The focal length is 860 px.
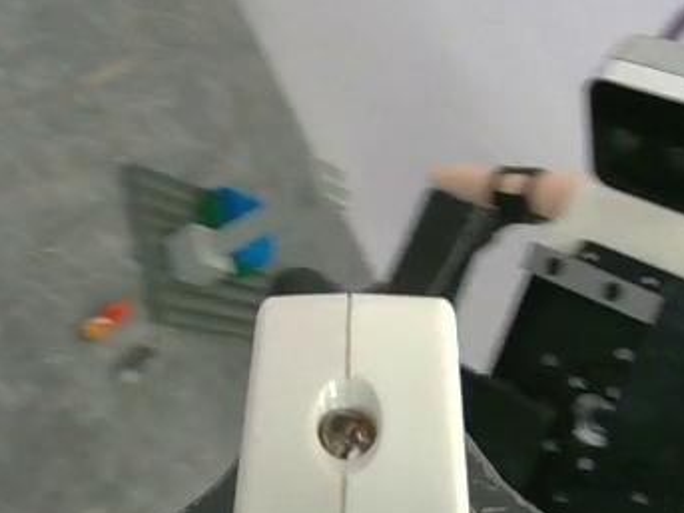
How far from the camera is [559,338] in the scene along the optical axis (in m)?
0.266

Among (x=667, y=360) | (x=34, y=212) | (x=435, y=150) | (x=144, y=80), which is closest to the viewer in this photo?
(x=667, y=360)

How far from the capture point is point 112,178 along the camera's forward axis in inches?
24.63

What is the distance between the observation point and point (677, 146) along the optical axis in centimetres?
23.6

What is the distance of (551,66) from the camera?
83.2 centimetres

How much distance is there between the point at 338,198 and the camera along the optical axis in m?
0.895

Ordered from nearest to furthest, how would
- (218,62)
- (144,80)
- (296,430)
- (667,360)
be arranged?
(296,430) < (667,360) < (144,80) < (218,62)

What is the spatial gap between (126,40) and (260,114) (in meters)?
0.159

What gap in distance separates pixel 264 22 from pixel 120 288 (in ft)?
1.457

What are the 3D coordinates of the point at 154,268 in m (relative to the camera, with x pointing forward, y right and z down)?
(0.615, -0.132, 0.009)

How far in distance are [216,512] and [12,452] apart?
40.6cm

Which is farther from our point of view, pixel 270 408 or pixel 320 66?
pixel 320 66

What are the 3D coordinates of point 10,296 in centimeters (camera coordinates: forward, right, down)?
(50.8, -19.3, 2.4)

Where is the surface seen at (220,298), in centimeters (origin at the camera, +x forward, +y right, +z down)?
(64.8, -9.1, 3.2)

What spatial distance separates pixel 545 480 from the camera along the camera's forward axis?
257 mm

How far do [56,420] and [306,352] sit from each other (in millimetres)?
448

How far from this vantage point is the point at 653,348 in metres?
0.238

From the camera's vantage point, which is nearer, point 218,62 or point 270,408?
point 270,408

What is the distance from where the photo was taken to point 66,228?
568mm

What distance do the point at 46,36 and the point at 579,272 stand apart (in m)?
0.500

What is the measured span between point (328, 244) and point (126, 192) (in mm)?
252

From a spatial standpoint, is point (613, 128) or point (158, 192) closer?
point (613, 128)

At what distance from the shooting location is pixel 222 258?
62.1 centimetres
